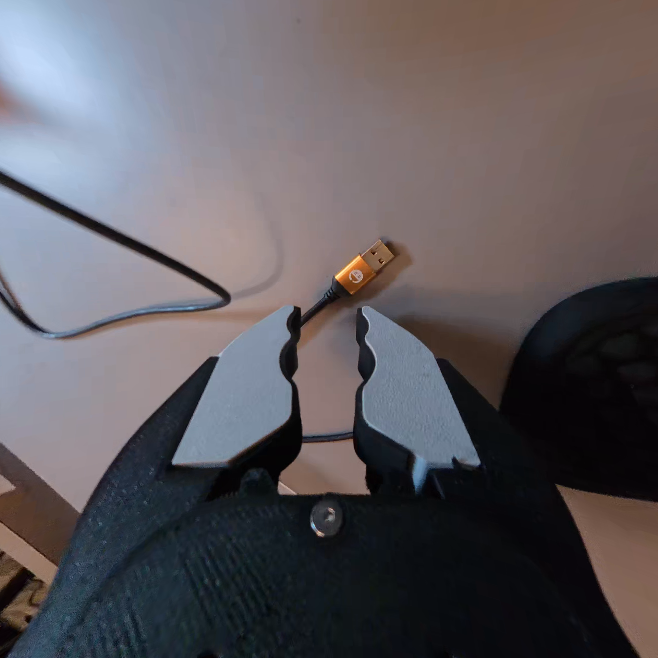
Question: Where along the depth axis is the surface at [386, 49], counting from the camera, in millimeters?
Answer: 112 mm

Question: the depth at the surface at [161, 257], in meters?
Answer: 0.16 m

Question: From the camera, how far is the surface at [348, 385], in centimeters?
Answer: 18 cm

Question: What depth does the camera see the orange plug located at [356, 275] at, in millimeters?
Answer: 144 mm

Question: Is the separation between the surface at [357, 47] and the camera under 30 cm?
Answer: yes

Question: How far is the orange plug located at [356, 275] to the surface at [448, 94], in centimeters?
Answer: 8 cm

